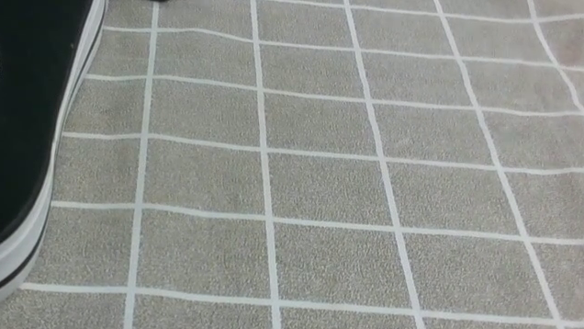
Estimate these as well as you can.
<question>Depth reading at pixel column 403, row 313? Roughly is fine.</question>
<answer>297 mm.</answer>
<question>Can you tell how far pixel column 69, row 263 is from the camera? Roughly is fine.</question>
<answer>292 mm.</answer>
<question>I'd like the distance from the camera to pixel column 90, row 157. Roughly is fine.</question>
<answer>340 mm.</answer>
<question>In this picture, how far from the camera is pixel column 425, row 187? Roughly is fine.</question>
<answer>355 mm.</answer>
<question>Find the distance between pixel column 403, row 313 and pixel column 425, row 187. Roughly is fine.</question>
<answer>74 mm.</answer>
<question>Find the real distance, not the image one, between pixel column 118, row 5 and pixel column 417, row 43. Roughly is fine.</question>
<answer>155 mm.</answer>
